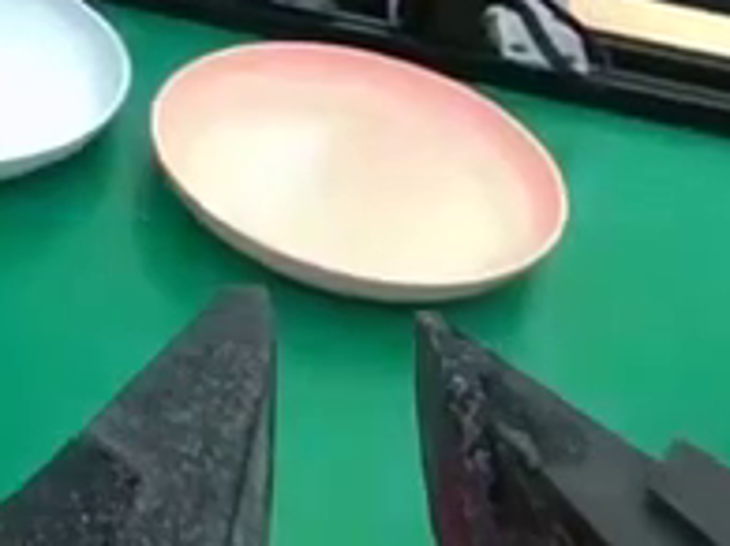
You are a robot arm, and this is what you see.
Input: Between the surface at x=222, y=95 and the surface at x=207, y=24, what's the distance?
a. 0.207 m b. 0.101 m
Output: b. 0.101 m
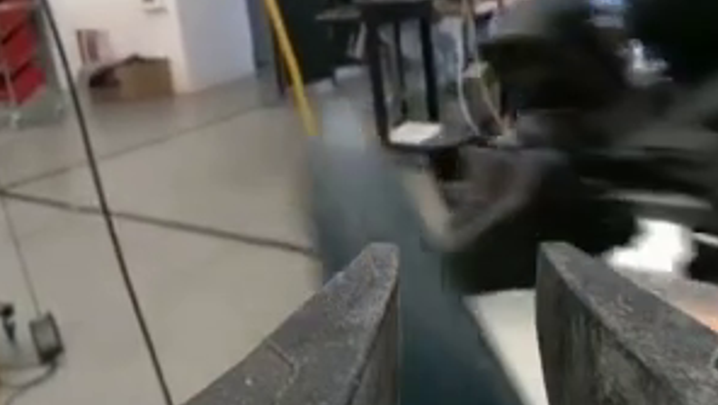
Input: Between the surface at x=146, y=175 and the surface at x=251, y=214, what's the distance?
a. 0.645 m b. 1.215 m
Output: b. 1.215 m
